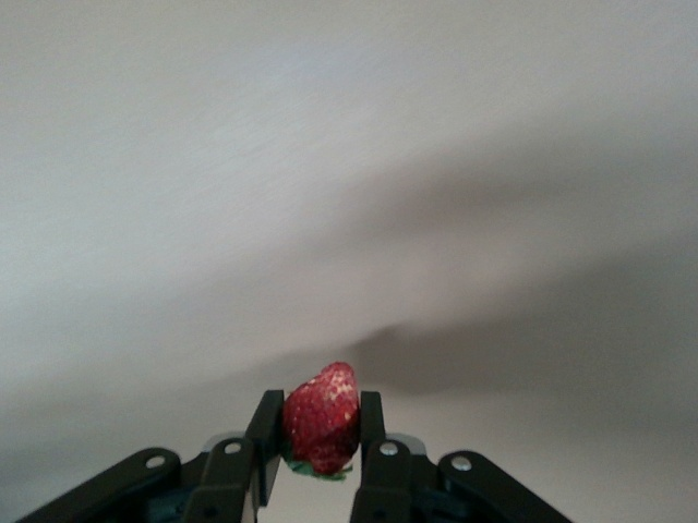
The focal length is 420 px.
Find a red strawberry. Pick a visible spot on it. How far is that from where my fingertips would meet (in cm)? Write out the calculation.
Where the fingertips would meet: at (323, 416), depth ≈ 16.4 cm
Red strawberry: at (321, 411), depth ≈ 13.6 cm
Ahead = object depth − fingertip depth = 13.6 − 16.4 = -2.8 cm
Right of the fingertips ≈ 0.1 cm
Down from the fingertips ≈ -1.2 cm
Distance = √(ahead² + right² + down²) = √((-2.8)² + 0.1² + (-1.2)²) = 3.0 cm
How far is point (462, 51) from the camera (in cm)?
15.9
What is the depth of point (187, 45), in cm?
17.2
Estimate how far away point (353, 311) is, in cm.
19.2
